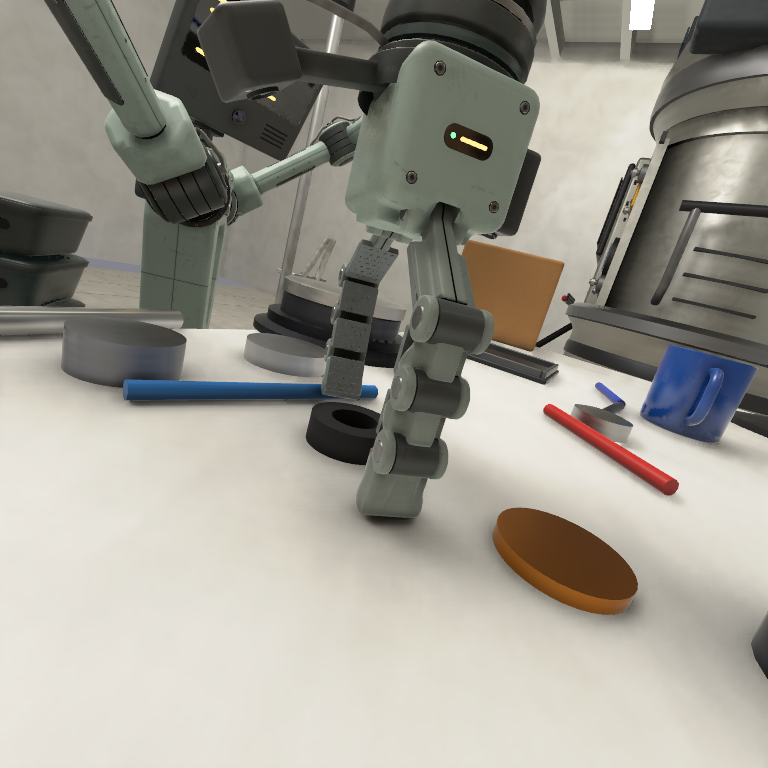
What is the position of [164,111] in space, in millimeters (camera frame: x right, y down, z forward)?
(-255, -316, 489)

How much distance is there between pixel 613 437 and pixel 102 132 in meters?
7.314

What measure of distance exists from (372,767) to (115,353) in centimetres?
19.6

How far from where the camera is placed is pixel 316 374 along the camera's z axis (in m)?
0.318

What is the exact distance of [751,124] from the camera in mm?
2000

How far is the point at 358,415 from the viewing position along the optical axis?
0.735 feet

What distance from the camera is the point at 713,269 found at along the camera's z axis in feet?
6.977

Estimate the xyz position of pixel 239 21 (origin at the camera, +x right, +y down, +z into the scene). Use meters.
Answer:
(-0.044, -0.112, 0.130)

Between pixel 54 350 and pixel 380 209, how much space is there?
197mm

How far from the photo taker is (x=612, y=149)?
192.71 inches

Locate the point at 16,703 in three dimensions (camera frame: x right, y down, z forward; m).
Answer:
(-0.064, 0.055, 0.073)

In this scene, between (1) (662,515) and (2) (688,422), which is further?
(2) (688,422)

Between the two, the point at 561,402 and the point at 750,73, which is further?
the point at 750,73

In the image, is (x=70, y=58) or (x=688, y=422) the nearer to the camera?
(x=688, y=422)

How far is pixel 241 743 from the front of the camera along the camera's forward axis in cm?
7.6

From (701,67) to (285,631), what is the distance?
3.084 m

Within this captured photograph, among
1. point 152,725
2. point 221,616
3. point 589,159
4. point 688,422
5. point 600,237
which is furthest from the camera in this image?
point 589,159

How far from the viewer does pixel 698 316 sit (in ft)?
7.130

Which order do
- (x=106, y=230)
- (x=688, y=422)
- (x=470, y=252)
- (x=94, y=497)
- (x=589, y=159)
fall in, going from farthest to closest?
(x=106, y=230), (x=589, y=159), (x=470, y=252), (x=688, y=422), (x=94, y=497)

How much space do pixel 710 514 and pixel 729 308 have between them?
2.451 m

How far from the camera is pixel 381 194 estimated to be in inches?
6.09

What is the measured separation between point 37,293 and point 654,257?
106.14 inches

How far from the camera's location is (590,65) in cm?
491.1
